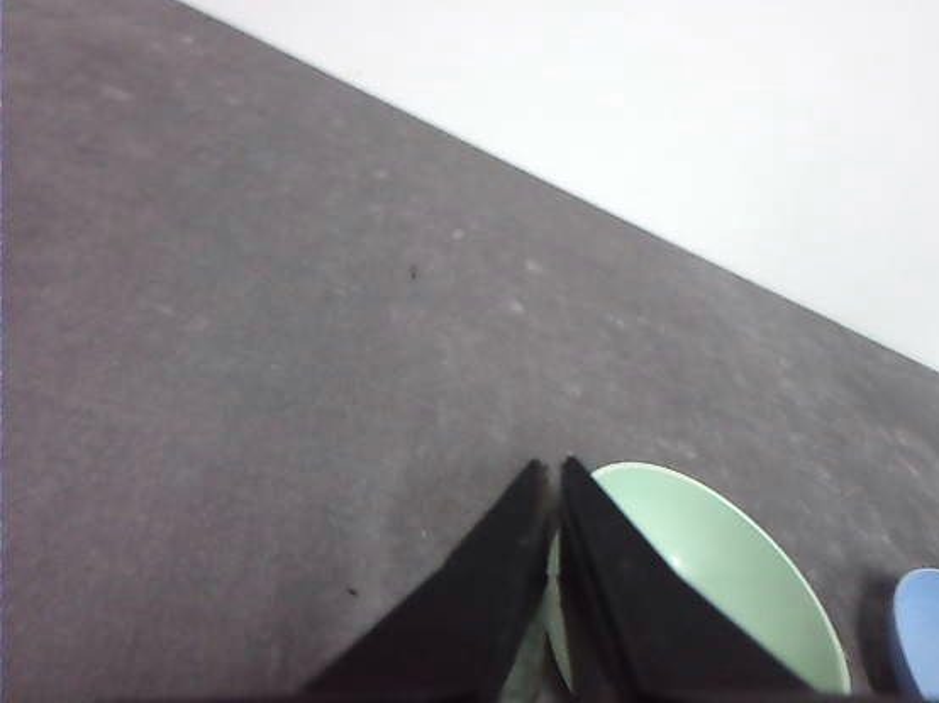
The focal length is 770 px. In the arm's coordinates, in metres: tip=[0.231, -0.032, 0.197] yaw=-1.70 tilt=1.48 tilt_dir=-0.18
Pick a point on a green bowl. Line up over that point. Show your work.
Green bowl: pixel (729, 583)
Spot straight below the gripper: below the image
Gap right in the image ≈ 0.168 m
Gap up in the image ≈ 0.169 m
Image right, in the arm's axes = (cos(yaw), sin(yaw)) = (cos(-1.70), sin(-1.70)) = (-0.129, -0.992)
Image up, in the arm's axes = (-sin(yaw), cos(yaw)) = (0.992, -0.129)
Move = gap right × image right + gap up × image up = 0.168 × (-0.129, -0.992) + 0.169 × (0.992, -0.129) = (0.146, -0.188) m
New position = tip + move = (0.231, -0.032) + (0.146, -0.188) = (0.377, -0.220) m
Length of the move = √(0.146² + (-0.188)²) = 0.238 m
Already lined up (within 0.02 m)? 0.238 ≥ 0.02, so no
